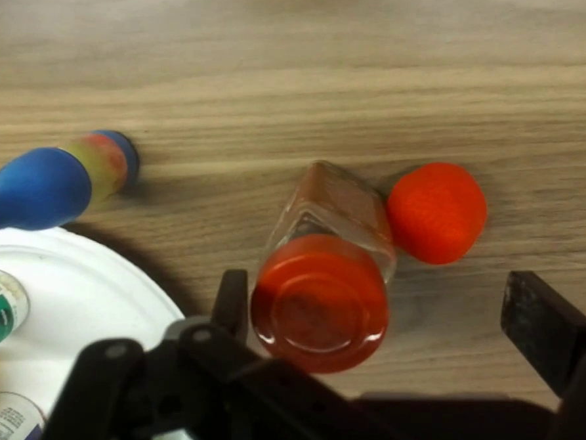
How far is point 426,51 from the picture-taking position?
0.721ft

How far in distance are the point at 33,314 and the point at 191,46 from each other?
0.189 m

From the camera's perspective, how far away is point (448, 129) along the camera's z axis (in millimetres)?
231

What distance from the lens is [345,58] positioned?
22.4 centimetres

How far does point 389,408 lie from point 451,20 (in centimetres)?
18.2

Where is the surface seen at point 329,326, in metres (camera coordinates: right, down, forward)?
(0.011, 0.032, 0.144)

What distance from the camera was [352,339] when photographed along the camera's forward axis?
0.145 meters

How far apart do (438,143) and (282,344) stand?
136 millimetres

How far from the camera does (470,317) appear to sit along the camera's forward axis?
0.866ft

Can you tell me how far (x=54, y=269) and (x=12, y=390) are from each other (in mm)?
101

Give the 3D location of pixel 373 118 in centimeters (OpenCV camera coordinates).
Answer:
(3.9, -4.9, 23.2)

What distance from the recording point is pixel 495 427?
0.289 ft

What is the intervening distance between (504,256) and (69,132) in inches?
9.28

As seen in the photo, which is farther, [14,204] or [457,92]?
[457,92]

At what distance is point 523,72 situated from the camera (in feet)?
0.718

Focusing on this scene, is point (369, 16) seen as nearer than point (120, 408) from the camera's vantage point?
No

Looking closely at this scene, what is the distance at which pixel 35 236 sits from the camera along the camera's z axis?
25.1 centimetres

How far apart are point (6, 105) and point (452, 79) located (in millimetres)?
225

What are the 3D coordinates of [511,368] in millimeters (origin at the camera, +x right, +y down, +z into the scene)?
(123, 84, 272)

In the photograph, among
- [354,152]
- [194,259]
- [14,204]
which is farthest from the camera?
[194,259]

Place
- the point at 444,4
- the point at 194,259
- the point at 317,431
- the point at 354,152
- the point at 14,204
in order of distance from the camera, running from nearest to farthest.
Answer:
the point at 317,431 → the point at 14,204 → the point at 444,4 → the point at 354,152 → the point at 194,259

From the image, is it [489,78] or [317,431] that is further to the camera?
[489,78]

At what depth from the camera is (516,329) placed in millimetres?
152
